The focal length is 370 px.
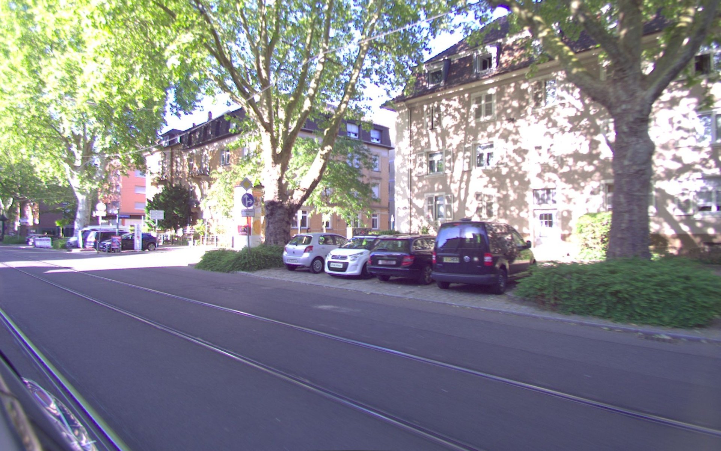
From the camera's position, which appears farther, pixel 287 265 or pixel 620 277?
pixel 287 265

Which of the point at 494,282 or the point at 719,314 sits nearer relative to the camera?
the point at 719,314

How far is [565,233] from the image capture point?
762 inches

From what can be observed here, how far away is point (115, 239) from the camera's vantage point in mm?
28565

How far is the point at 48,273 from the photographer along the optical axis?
599 inches

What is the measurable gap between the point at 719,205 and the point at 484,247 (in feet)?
46.1

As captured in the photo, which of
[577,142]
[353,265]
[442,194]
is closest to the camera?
[353,265]

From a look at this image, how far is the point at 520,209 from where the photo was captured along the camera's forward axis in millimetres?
20905

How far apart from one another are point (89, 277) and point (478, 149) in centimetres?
2057

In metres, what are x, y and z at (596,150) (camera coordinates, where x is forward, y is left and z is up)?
(18.57, -11.97, 3.57)

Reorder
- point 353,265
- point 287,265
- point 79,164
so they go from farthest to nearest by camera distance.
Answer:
point 79,164 > point 287,265 > point 353,265

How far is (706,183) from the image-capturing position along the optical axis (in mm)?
16157

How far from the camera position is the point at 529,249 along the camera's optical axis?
10.9 m

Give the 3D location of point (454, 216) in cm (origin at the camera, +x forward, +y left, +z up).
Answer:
(2350, -623, 45)

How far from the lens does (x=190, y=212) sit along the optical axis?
4509 cm

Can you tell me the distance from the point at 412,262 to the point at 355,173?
60.6 feet

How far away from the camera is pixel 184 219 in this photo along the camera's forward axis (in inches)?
1739

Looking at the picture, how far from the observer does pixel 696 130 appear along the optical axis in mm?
16183

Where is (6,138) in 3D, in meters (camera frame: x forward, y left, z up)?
(34.05, 31.70, 7.61)

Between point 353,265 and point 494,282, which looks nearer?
point 494,282

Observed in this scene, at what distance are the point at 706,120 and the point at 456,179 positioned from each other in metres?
11.6

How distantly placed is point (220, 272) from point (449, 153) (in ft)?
51.2

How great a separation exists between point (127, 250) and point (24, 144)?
53.4 feet
